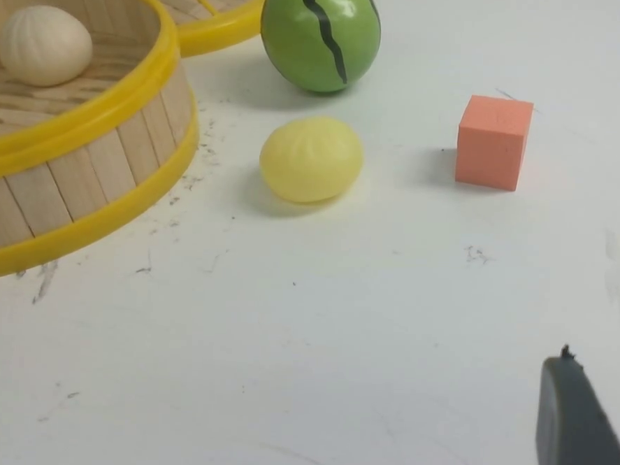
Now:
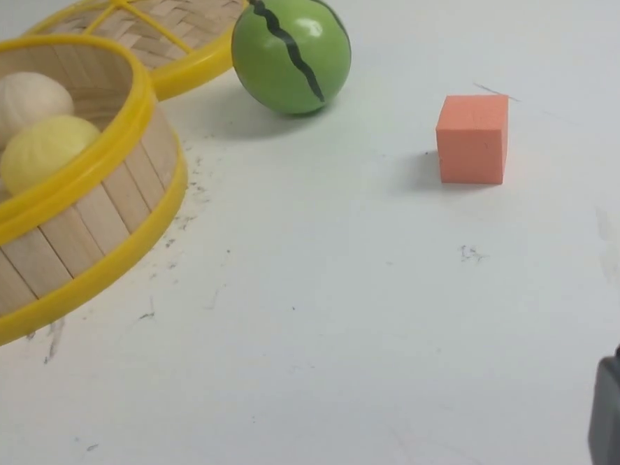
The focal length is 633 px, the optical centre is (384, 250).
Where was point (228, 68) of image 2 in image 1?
[255, 35]
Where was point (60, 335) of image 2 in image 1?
[52, 277]
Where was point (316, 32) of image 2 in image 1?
[350, 12]
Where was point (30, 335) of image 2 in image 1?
[20, 273]
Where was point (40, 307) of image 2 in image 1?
[35, 246]
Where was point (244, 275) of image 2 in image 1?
[247, 243]
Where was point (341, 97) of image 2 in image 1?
[363, 82]
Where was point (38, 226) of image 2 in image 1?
[47, 162]
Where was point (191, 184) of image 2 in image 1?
[201, 146]
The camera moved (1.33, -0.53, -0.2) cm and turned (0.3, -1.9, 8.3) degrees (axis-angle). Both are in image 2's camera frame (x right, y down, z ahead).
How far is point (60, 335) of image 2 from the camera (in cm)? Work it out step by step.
In image 1: (52, 277)
Lens distortion: small
Without the rotation = (52, 277) rotated by (-0.3, 1.9, -8.3) degrees = (86, 325)
Disparity in x = 86 - 60 = 26 px
Pixels from centre = 86 - 384 = -298 px
Depth = (focal length * move right - pixels from centre * move ahead) / disparity = (633 * 1.33 - (-298) * (-0.2)) / 26 = (841.89 - 59.6) / 26 = 782.29 / 26 = 30.1 cm
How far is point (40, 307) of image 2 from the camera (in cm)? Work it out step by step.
In image 1: (35, 246)
Lens distortion: small
Without the rotation = (35, 246) rotated by (-0.3, 1.9, -8.3) degrees = (65, 297)
Disparity in x = 65 - 40 = 25 px
Pixels from centre = 65 - 384 = -319 px
Depth = (focal length * move right - pixels from centre * move ahead) / disparity = (633 * 1.33 - (-319) * (-0.2)) / 25 = (841.89 - 63.8) / 25 = 778.09 / 25 = 31.1 cm
